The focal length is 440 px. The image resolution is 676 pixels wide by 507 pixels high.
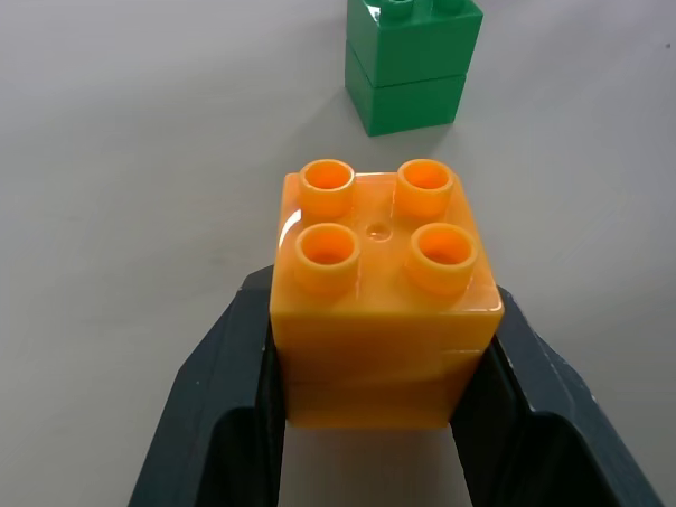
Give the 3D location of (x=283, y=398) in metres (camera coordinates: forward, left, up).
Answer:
(0.075, 0.009, -0.025)

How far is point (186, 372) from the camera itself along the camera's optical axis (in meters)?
0.062

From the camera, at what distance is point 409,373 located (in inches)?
2.79

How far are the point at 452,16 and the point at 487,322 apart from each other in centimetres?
10.6

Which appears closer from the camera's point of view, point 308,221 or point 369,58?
point 308,221

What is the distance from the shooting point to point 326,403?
0.076 meters

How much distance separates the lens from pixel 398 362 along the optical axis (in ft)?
0.227

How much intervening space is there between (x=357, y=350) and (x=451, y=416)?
1.00 inches

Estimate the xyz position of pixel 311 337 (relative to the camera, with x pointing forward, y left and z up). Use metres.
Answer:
(0.066, 0.004, -0.012)

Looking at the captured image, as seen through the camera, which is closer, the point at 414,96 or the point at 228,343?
the point at 228,343

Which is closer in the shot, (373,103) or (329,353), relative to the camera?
(329,353)

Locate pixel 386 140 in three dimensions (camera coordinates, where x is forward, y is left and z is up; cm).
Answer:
(15.9, -1.7, 4.1)

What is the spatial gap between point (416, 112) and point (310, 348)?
0.115 m

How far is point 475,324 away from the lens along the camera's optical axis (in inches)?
2.54

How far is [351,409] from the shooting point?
3.03 inches

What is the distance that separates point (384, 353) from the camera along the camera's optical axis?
2.67 inches

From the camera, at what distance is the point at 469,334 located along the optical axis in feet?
0.216

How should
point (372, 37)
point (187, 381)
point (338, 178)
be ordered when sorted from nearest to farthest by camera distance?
point (187, 381) < point (338, 178) < point (372, 37)

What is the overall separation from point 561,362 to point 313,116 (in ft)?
0.414

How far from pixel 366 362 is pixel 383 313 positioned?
0.035ft

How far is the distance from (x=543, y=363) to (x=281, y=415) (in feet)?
0.138

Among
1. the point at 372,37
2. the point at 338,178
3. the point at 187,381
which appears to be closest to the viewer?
the point at 187,381

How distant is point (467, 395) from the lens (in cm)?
7.4
